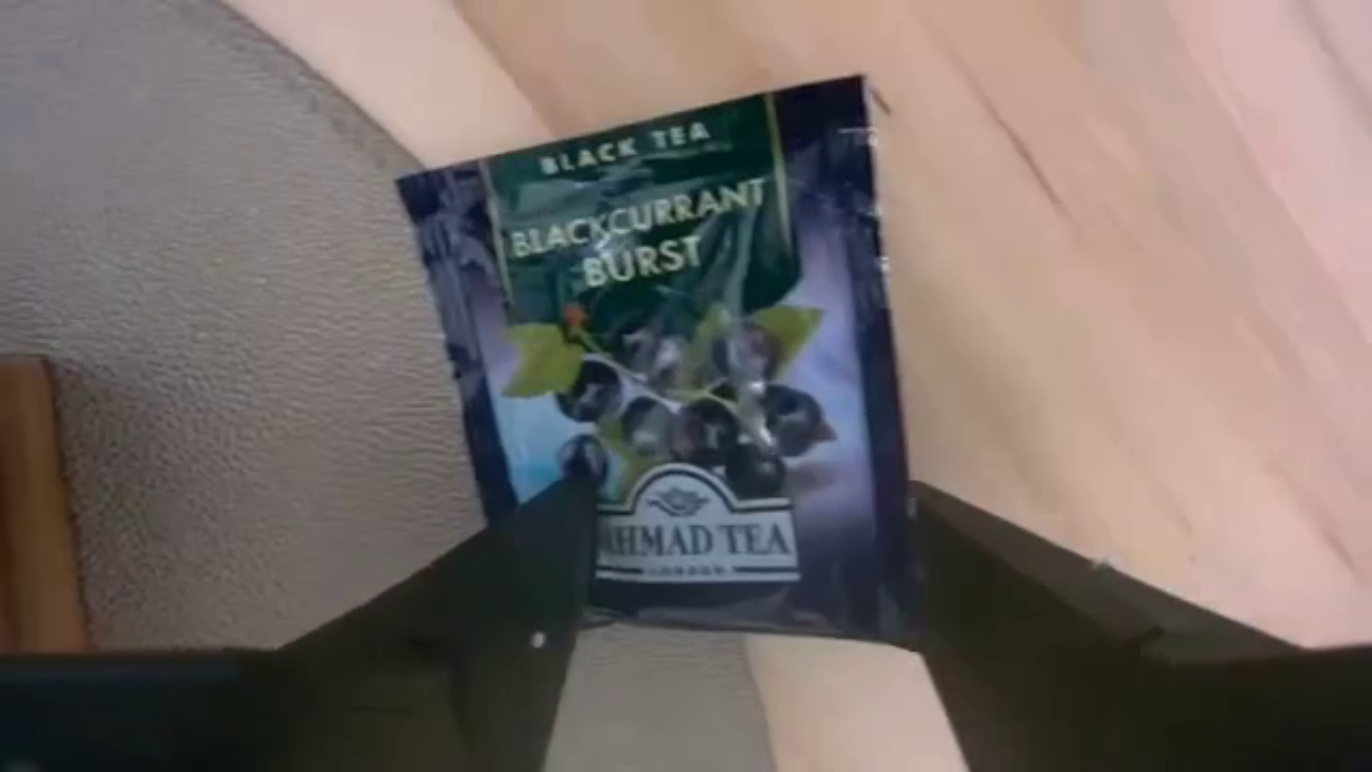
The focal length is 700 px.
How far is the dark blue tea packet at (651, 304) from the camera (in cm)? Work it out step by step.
Actual span ~ 6.5 cm
Opposite edges: (631, 125), (688, 626)
Span in the image = sqrt((688 - 631)**2 + (626 - 125)**2) = 504 px
Depth = focal length * actual span / span in the image = 700 * 6.5 / 504 = 9.0 cm
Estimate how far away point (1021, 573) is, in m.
0.074
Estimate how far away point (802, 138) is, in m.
0.079
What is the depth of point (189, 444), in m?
0.105
